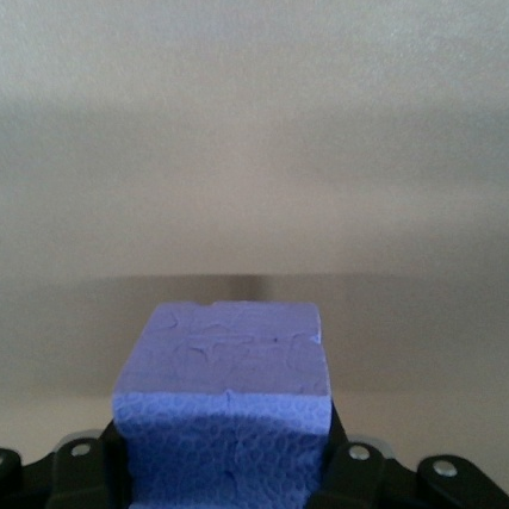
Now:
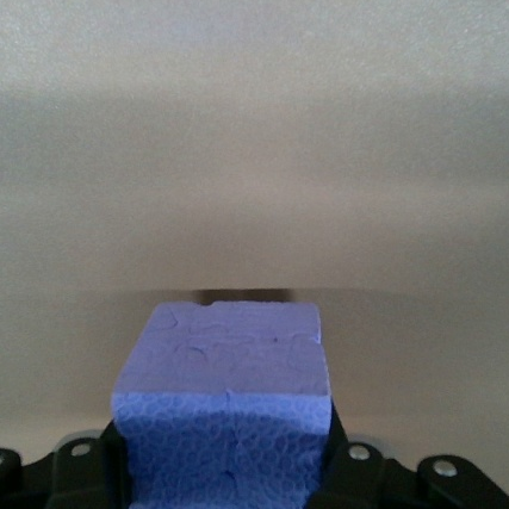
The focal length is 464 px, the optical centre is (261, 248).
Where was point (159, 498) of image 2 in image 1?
moved
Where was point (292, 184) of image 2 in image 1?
[353, 279]
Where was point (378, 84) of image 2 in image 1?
[422, 206]
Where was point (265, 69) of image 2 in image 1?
[337, 196]
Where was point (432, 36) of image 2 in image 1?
[464, 173]
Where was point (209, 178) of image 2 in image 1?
[288, 275]
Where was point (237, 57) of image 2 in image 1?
[316, 187]
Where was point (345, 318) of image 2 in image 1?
[390, 381]
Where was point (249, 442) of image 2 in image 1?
moved
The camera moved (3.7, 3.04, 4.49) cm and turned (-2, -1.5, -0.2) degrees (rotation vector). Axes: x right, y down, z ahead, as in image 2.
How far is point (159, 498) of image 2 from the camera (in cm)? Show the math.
Match in image 1: it moved, so can't triangulate
Estimated depth ≈ 12.4 cm
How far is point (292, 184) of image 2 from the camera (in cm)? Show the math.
Match in image 1: (353, 279)
Lens distortion: small
Without the rotation = (353, 279) rotated by (2, 1.5, 0.2) degrees = (365, 263)
Parallax in y = 263 - 184 = 79 px
Pixels from centre = 263 - 248 = 15 px
Depth = (focal length * move down - pixels from centre * move ahead) / parallax = (464 * 3.04 - 15 * 4.49) / 79 = (1410.56 - 67.35) / 79 = 1343.21 / 79 = 17.0 cm
